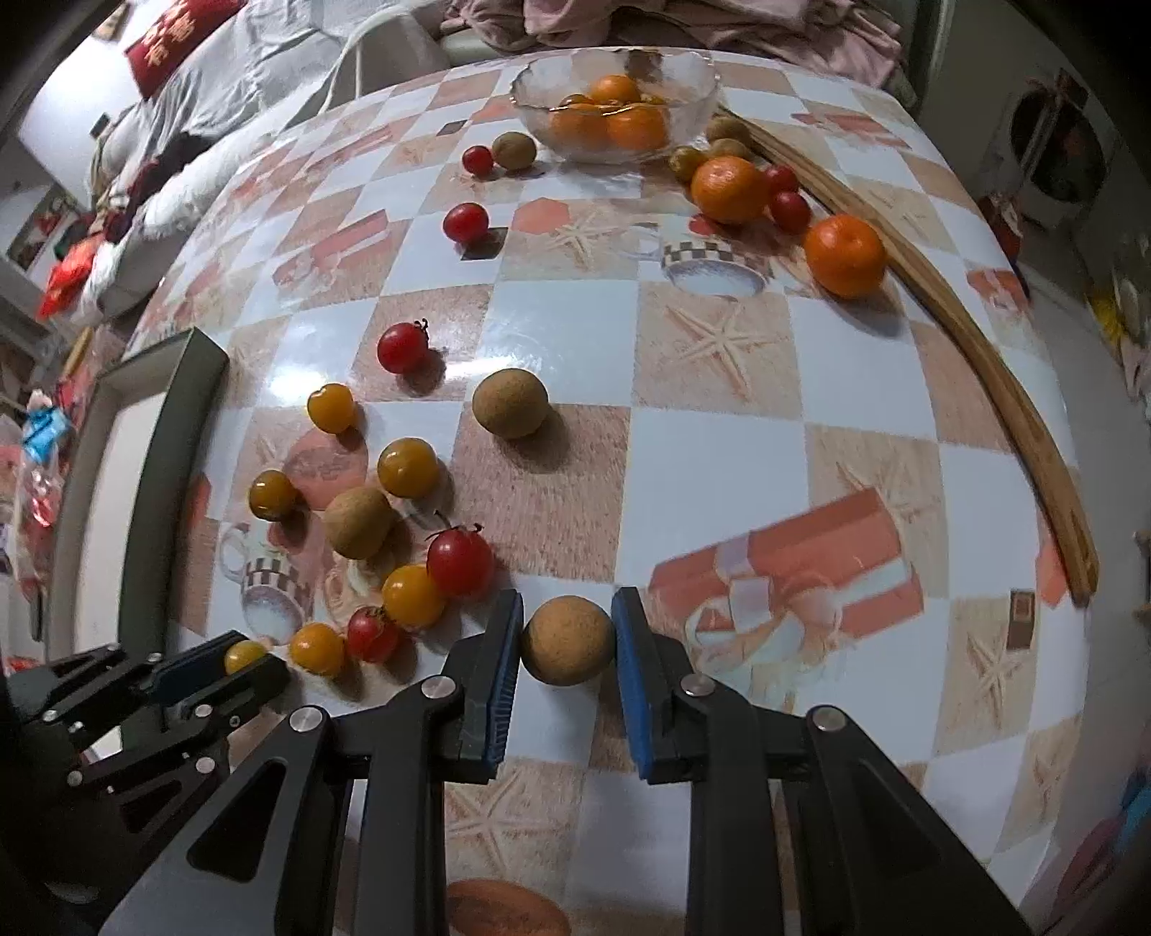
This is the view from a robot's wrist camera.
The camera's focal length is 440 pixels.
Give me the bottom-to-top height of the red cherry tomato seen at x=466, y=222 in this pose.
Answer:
I'd say 0.019 meters.
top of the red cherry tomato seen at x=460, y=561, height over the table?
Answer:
It reaches 0.019 meters.
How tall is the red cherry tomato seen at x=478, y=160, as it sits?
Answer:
I'd say 0.017 meters.
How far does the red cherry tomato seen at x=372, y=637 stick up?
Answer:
Its top is 0.015 meters up.
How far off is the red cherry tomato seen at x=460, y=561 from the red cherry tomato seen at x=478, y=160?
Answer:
~0.234 meters
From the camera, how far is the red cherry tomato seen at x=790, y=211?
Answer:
I'd estimate 0.162 meters.
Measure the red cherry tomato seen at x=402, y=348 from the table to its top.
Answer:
It's 0.018 meters tall.
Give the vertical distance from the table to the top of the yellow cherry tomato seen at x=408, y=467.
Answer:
Its top is 0.019 meters up.
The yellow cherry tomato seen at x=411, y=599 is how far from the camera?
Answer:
The camera is 0.134 meters from the yellow cherry tomato seen at x=411, y=599.
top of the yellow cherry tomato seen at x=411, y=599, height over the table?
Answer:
Its top is 0.018 meters up.
